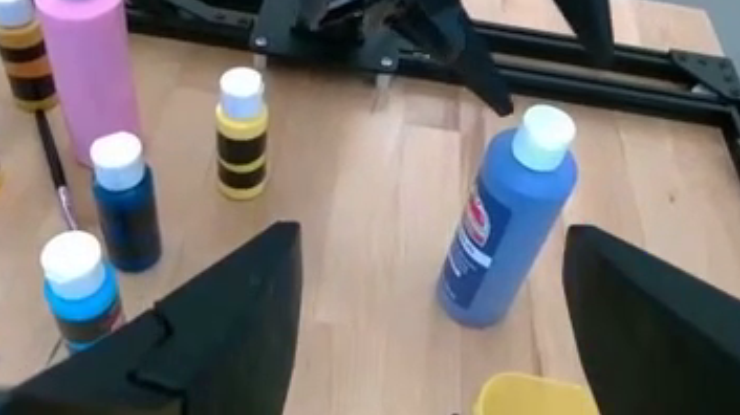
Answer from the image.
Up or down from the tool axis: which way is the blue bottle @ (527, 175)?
Down.

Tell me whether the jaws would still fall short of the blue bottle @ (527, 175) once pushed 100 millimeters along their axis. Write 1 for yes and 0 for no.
1

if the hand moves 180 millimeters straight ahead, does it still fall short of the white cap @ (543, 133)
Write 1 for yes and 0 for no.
1

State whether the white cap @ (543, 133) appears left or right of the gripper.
Right.

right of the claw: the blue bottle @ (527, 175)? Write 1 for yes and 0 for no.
1

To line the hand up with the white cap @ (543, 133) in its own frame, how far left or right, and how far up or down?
Right 72 millimeters; down 62 millimeters.

